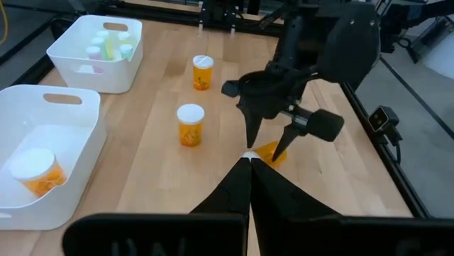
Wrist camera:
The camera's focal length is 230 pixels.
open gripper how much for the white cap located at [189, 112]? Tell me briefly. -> roughly 44 mm
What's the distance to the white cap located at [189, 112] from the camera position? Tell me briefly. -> 382 mm or so.
